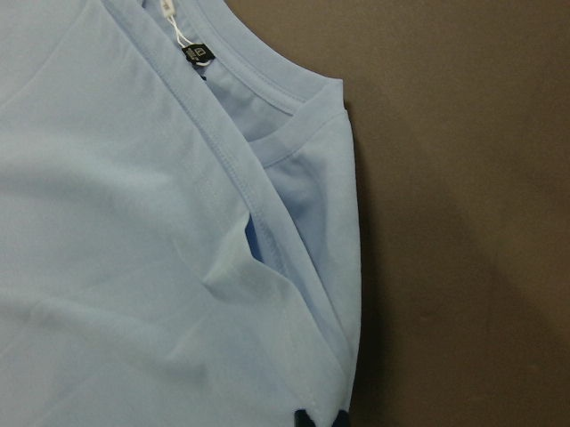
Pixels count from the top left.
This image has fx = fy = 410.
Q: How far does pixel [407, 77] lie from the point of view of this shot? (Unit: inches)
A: 8.0 in
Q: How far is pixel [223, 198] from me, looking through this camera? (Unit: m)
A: 0.229 m
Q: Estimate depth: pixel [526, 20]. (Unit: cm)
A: 18.7 cm
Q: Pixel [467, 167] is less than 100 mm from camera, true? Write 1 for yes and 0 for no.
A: 0
